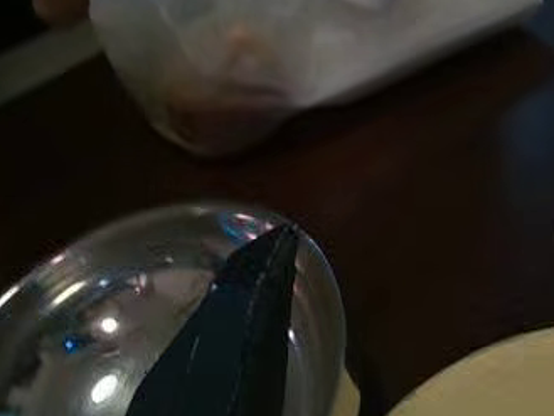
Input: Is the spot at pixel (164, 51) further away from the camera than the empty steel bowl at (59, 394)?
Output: yep
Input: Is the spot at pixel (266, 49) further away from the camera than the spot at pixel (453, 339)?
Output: yep
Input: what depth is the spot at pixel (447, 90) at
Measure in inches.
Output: about 16.2 inches
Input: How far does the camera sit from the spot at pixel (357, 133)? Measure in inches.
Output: about 16.3 inches
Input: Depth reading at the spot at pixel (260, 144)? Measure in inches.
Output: about 17.4 inches
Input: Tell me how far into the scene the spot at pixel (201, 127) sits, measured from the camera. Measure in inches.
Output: about 16.7 inches
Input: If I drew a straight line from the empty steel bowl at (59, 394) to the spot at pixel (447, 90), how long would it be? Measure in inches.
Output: about 10.6 inches
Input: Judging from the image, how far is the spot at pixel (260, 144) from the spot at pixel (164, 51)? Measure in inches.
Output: about 3.2 inches
